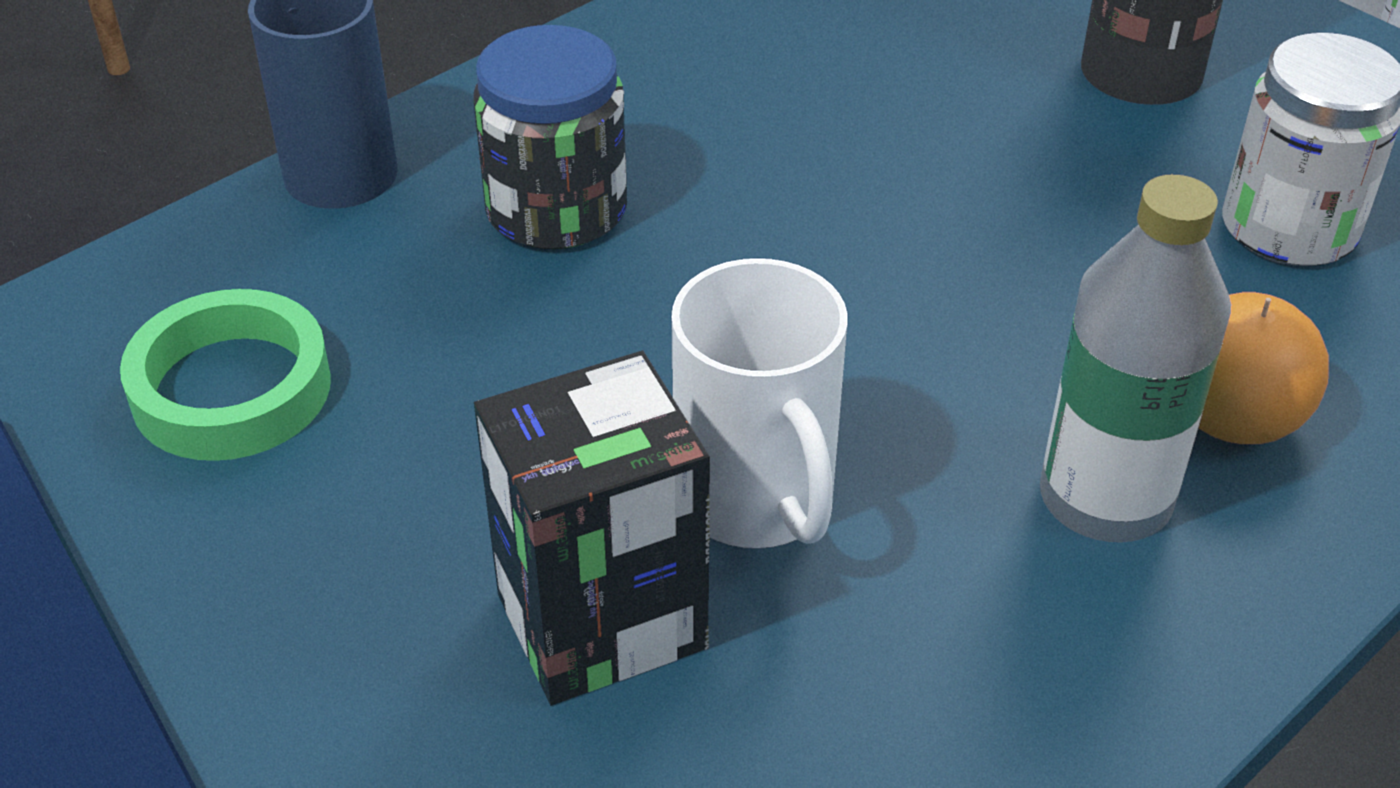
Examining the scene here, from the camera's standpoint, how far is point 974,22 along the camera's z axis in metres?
1.126

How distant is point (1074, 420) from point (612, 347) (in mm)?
251

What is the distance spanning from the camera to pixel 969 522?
820mm

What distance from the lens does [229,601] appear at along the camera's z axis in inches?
30.94

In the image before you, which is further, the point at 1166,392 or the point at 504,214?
the point at 504,214

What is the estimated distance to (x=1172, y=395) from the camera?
0.745 m

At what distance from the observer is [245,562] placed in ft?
2.632

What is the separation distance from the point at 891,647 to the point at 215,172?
151.1 centimetres

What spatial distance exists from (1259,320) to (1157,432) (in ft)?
0.330

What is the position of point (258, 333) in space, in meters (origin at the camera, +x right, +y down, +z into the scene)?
(-0.230, -0.032, 0.907)

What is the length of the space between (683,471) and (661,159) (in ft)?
1.252

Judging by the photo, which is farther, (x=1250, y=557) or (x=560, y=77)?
(x=560, y=77)

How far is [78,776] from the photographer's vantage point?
706mm

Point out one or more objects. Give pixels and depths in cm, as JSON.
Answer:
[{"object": "box", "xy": [597, 523], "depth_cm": 67.8}, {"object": "mug", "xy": [762, 405], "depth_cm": 74.3}]

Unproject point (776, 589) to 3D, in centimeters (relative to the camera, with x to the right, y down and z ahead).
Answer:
(3.5, 8.9, 79.1)

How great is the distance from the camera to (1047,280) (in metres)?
0.945

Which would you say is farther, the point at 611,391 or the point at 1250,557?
the point at 1250,557

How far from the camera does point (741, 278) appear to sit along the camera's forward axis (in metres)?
0.789
